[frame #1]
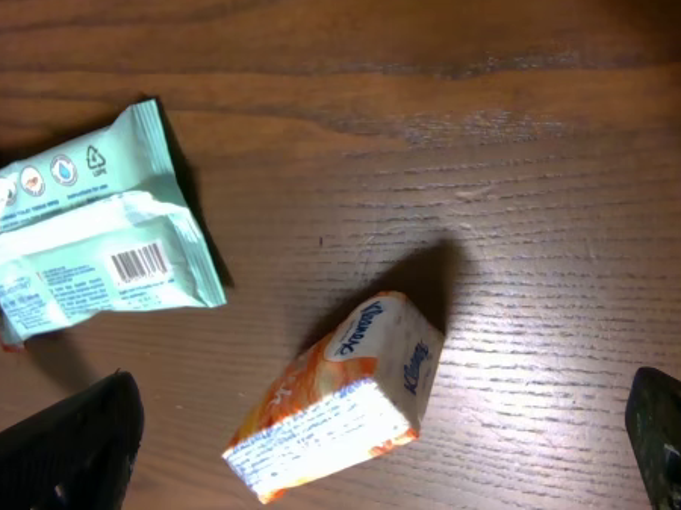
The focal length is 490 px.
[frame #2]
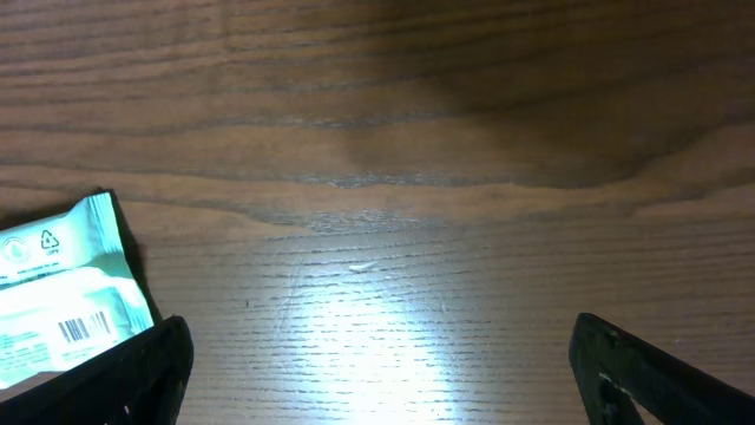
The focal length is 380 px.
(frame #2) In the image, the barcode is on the left.
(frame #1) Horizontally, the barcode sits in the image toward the left.
